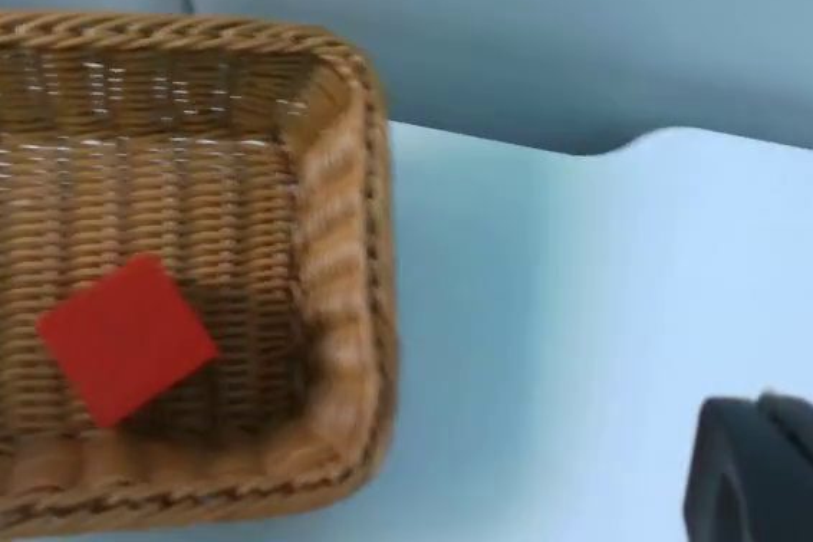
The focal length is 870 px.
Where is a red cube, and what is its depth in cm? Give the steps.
Location: (127, 337)
Edges: (90, 285), (161, 392)
Size in the image = sqrt((161 - 90)^2 + (392 - 285)^2) = 128 px
Actual size ≈ 4.9 cm
Distance = focal length * actual size / size in the image = 870 * 4.9 / 128 = 33.3 cm
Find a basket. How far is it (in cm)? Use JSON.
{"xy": [216, 145], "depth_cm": 40.5}
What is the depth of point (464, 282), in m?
0.45
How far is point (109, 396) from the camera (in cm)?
32.4
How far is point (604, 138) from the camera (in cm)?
54.9
